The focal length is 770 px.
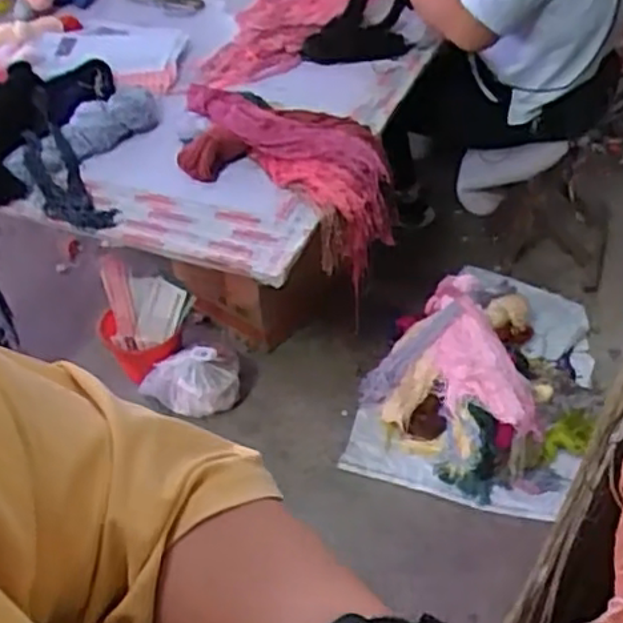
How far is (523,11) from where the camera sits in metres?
1.319

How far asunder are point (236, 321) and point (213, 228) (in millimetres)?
687

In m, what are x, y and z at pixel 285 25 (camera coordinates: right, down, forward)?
(-0.054, -0.588, 1.610)

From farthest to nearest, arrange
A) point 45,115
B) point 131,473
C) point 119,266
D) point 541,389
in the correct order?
1. point 119,266
2. point 541,389
3. point 45,115
4. point 131,473

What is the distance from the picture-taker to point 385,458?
5.234 feet

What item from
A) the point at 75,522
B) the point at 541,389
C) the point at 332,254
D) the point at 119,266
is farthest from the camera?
the point at 119,266

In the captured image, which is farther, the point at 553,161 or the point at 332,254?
the point at 553,161

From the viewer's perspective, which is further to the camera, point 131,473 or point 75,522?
point 131,473

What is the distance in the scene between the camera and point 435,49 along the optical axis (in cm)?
152.5

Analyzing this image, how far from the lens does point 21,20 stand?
5.751 ft

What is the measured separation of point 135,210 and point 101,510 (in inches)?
41.70

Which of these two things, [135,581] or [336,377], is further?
[336,377]

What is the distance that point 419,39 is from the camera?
5.043 feet

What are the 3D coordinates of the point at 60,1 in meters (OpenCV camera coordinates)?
(-0.589, -0.725, 1.820)

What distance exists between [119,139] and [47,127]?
13.5 cm

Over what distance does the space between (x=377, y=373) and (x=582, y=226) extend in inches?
25.10

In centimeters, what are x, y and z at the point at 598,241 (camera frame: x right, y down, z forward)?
(67.7, -16.4, 184.8)

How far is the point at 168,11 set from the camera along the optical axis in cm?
177.1

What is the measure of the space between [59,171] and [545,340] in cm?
111.7

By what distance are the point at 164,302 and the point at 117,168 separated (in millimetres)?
396

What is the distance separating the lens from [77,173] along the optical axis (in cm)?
136.3

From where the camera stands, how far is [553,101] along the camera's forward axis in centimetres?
150.7

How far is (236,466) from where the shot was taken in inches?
12.66
